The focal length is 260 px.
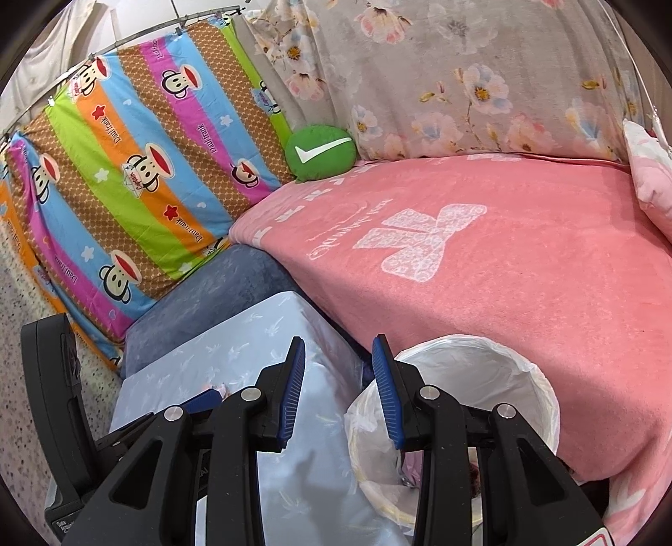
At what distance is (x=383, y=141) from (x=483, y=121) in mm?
479

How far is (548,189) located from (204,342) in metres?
0.915

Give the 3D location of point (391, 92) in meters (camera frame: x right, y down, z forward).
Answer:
(0.201, -0.718, 0.774)

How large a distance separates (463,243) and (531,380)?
0.273 m

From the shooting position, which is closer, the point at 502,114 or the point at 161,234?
the point at 502,114

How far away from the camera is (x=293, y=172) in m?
1.233

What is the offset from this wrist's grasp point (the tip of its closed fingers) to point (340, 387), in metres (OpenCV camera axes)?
(0.003, 0.128, 0.258)

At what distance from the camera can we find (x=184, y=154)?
854 mm

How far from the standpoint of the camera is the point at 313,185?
1.107m

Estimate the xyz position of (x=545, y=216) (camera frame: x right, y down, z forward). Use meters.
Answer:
(0.408, -0.129, 0.379)

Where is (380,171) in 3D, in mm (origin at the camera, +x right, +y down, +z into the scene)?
(162, -428, 927)

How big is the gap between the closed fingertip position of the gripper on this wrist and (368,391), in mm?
212

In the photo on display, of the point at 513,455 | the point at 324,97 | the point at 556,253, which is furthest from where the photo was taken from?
the point at 324,97

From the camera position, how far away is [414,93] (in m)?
0.716

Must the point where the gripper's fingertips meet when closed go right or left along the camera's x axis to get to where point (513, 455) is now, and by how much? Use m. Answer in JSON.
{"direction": "right", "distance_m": 0.048}

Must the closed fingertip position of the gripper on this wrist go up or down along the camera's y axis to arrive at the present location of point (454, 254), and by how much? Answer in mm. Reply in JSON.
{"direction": "up", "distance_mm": 85}

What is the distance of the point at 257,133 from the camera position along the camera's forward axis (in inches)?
41.86

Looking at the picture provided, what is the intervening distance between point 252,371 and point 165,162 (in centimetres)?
93.2

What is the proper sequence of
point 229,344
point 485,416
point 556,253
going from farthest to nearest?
point 229,344 > point 556,253 > point 485,416

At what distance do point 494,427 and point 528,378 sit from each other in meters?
0.262

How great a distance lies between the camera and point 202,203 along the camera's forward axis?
0.988 metres

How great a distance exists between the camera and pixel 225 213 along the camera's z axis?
42.64 inches

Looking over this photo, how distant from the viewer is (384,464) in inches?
10.06

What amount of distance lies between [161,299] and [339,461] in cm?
107.7

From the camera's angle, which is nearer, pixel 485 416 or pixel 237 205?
pixel 485 416

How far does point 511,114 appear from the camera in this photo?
53.2cm

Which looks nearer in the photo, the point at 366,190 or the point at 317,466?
the point at 317,466
